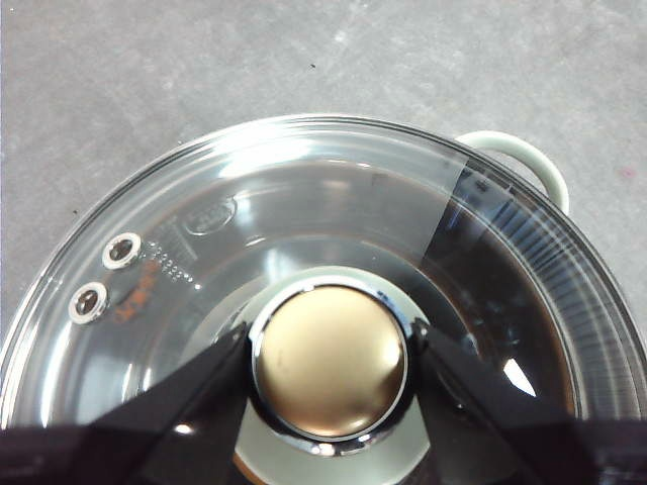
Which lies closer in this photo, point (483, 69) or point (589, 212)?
point (589, 212)

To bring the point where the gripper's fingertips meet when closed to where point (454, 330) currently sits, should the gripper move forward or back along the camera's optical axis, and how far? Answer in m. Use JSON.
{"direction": "forward", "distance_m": 0.089}

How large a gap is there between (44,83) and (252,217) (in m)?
0.30

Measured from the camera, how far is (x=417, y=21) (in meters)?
0.42

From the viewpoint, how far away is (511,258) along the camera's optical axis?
19.9cm

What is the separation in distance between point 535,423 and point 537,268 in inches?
5.12

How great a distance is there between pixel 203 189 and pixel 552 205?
149mm

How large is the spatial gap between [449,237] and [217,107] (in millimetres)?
251

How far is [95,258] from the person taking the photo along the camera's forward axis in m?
0.19

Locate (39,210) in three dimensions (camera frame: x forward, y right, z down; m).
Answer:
(0.349, -0.220, -0.025)

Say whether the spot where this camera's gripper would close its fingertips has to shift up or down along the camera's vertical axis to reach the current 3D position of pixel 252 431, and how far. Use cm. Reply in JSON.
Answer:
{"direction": "down", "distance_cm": 2.3}

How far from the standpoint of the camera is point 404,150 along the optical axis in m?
0.21

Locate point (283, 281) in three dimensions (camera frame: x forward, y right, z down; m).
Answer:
(0.129, -0.013, 0.011)

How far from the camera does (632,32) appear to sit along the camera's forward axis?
42.4cm

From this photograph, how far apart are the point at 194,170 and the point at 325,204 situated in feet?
0.20

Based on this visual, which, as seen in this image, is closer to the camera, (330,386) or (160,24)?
(330,386)

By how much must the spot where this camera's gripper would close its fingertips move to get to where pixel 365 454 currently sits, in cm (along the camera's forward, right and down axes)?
(0.4, 0.9, 2.9)

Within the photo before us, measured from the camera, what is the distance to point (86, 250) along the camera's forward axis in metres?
0.19

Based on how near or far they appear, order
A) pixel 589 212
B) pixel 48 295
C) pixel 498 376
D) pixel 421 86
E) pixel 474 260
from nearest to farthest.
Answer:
pixel 498 376 < pixel 48 295 < pixel 474 260 < pixel 589 212 < pixel 421 86

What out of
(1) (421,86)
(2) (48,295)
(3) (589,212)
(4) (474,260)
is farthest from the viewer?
(1) (421,86)

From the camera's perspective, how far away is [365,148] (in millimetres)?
208

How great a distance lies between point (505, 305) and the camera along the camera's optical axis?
202mm

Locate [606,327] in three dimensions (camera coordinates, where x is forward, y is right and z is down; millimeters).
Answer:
(180, 107, 33)

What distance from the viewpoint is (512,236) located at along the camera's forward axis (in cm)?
19.9

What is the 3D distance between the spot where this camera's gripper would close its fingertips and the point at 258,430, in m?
0.03

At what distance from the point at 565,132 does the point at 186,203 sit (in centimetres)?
32.3
